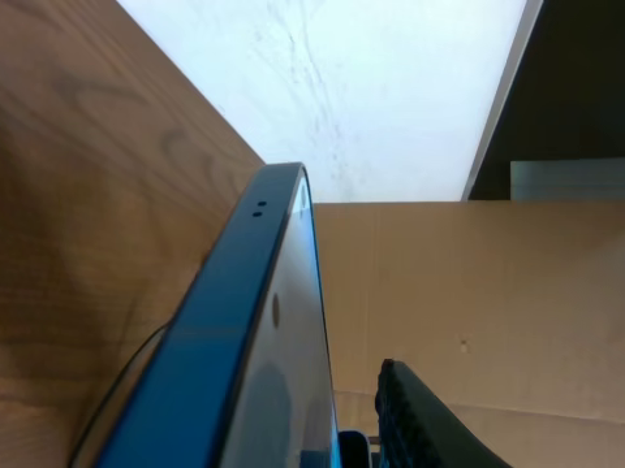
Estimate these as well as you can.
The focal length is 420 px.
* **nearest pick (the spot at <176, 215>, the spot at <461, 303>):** the spot at <176, 215>
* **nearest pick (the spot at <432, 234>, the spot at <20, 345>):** the spot at <20, 345>
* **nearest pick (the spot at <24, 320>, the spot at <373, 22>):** the spot at <24, 320>
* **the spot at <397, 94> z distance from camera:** 510 mm
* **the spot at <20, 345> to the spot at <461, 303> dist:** 746 mm
